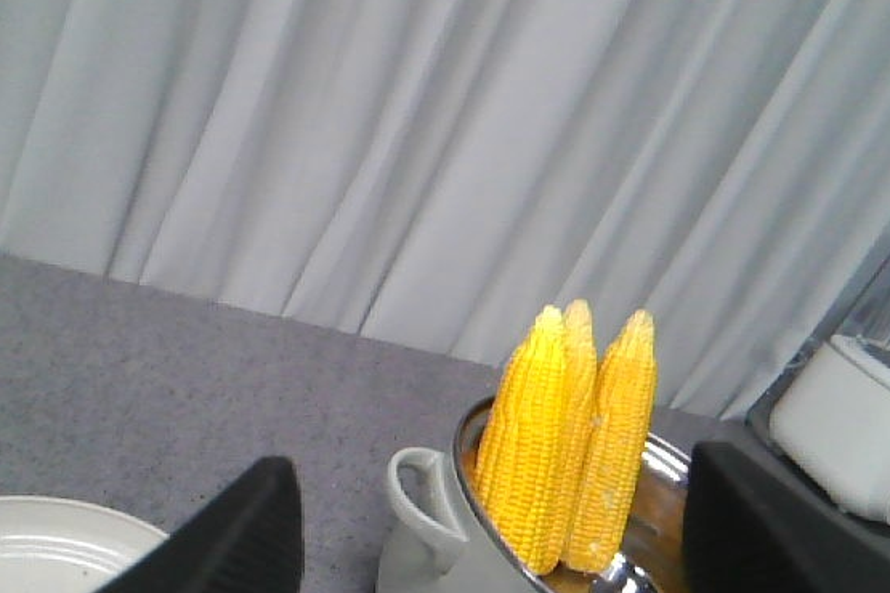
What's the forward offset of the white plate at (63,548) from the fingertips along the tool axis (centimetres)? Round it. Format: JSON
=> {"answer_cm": 25}
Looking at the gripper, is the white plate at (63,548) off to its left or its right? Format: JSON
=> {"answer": "left"}
